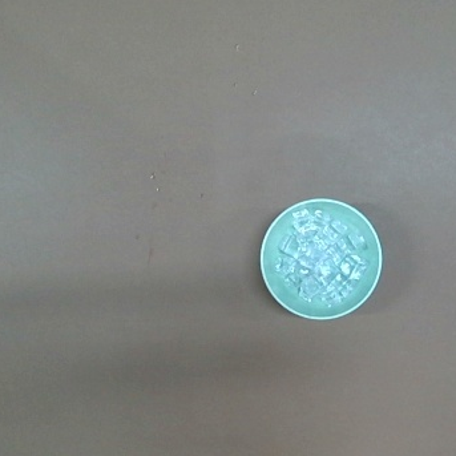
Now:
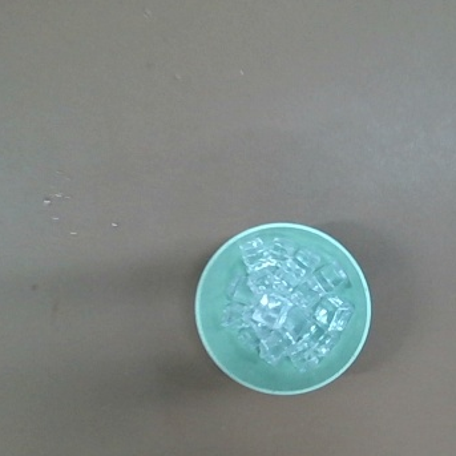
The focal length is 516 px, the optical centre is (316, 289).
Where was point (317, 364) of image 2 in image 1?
[339, 302]
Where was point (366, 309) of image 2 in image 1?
[378, 265]
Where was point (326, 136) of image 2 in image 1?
[356, 141]
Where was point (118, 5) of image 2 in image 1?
[217, 41]
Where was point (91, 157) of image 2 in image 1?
[187, 146]
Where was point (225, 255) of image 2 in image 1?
[281, 221]
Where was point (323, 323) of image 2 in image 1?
[346, 273]
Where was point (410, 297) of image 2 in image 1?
[409, 260]
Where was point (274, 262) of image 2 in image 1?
[315, 227]
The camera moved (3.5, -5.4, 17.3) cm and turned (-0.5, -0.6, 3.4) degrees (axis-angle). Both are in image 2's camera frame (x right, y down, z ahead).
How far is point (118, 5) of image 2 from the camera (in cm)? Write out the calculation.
Match in image 1: (217, 41)
Lens distortion: small
With the camera's turn undone = (217, 41) rotated by (0.5, 0.6, -3.4) degrees = (208, 42)
Shift in x = 208 - 118 = 90 px
Pixels from centre = 208 - 316 = -108 px
Depth = (focal length × move right - pixels from centre × move ahead) / shift = (516 × 3.5 - (-108) × 17.3) / 90 = (1806 - (-1868.4)) / 90 = 3674.4 / 90 = 40.8 cm
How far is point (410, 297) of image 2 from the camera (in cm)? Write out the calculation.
Match in image 1: (409, 260)
Lens distortion: small
With the camera's turn undone = (409, 260) rotated by (0.5, 0.6, -3.4) degrees = (413, 250)
Shift in y = 250 - 297 = -47 px
Pixels from centre = 250 - 289 = -39 px
Depth = (focal length × move down - pixels from centre × move ahead) / shift = (516 × (-5.4) - (-39) × 17.3) / (-47) = (-2786.4 - (-674.7)) / (-47) = -2111.7 / (-47) = 44.9 cm
